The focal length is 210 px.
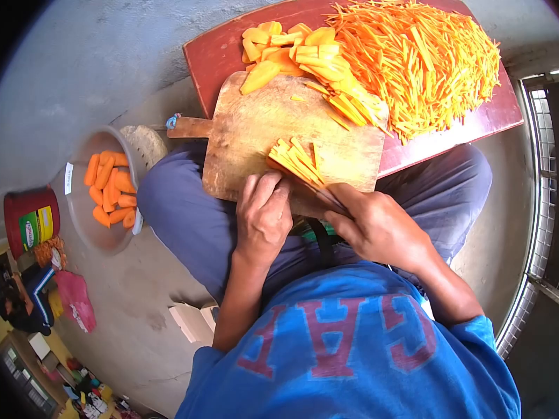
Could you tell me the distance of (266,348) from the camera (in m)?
0.218

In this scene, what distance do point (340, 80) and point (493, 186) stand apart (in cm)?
114.7

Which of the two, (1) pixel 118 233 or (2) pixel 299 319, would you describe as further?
(1) pixel 118 233

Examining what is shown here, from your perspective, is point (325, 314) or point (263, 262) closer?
point (325, 314)

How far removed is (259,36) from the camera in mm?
311

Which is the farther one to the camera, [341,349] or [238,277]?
[238,277]

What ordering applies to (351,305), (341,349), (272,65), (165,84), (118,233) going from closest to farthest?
(341,349)
(351,305)
(272,65)
(118,233)
(165,84)

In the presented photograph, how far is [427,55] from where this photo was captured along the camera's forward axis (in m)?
0.227

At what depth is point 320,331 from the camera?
229 millimetres

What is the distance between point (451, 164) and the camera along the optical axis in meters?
0.323

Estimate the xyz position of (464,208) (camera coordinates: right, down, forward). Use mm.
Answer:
(357, -7, 302)

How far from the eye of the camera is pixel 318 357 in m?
0.181

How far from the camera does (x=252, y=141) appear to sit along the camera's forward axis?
0.342 meters

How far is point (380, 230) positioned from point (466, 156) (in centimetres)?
30.6

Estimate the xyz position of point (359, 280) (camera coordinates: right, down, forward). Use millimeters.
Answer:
(117, 106, 291)

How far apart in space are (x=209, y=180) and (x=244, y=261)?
15.3 cm

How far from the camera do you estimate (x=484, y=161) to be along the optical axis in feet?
0.920

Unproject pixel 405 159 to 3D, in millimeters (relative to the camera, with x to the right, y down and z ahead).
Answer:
(238, -99, 351)

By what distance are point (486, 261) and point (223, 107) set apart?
1484 mm

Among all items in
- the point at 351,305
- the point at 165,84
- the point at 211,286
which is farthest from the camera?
the point at 165,84

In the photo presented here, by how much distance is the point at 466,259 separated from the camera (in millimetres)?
797

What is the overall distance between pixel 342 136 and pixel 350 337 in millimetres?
295

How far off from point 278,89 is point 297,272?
328 millimetres
